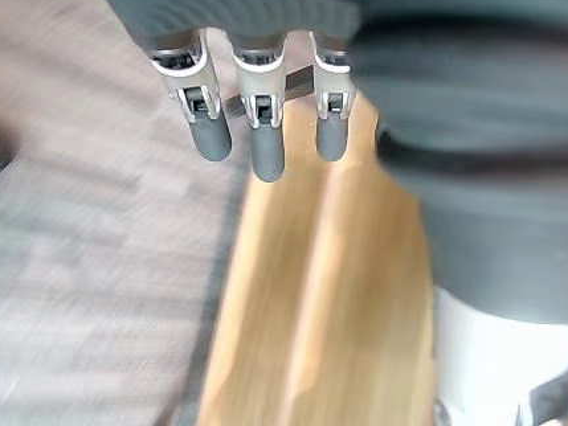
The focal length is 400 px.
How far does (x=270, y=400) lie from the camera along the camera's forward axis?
23.11 inches

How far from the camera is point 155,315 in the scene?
594 millimetres

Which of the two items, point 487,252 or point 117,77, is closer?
point 487,252

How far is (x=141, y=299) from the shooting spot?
22.90 inches

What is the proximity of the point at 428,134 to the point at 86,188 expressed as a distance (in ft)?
1.784

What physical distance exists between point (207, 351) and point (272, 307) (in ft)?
0.483

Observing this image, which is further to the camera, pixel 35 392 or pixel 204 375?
pixel 204 375

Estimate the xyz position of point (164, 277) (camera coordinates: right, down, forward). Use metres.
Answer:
(-0.178, 0.096, 0.599)

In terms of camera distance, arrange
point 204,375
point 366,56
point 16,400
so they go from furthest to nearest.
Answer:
1. point 204,375
2. point 16,400
3. point 366,56

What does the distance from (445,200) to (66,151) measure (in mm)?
543

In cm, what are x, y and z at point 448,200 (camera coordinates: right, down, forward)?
(3.3, -0.3, 7.9)

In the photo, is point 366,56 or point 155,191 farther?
point 155,191

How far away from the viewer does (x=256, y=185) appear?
0.577 meters

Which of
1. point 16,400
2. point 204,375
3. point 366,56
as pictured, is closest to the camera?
point 366,56

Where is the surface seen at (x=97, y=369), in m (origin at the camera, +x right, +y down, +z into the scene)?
(-0.257, 0.217, 0.553)

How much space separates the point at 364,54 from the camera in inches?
2.70

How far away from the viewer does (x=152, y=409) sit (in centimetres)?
59.7

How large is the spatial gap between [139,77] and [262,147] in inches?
18.80

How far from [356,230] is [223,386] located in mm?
304

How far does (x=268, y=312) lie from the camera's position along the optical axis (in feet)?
1.902

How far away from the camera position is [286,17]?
82mm

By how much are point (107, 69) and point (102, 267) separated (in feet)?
0.870

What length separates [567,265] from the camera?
8.1cm
